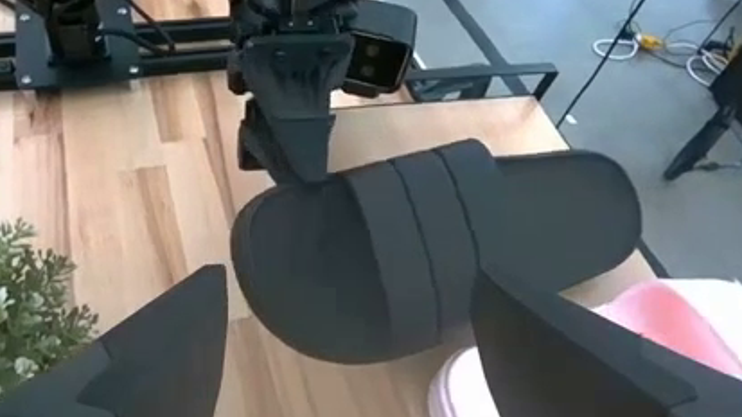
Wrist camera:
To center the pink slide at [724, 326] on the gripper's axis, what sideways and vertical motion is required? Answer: right: 204 mm, then down: 114 mm
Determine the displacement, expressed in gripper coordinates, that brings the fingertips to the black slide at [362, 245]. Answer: right: 21 mm, then down: 80 mm, then forward: 174 mm
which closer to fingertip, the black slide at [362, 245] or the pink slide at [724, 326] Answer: the black slide
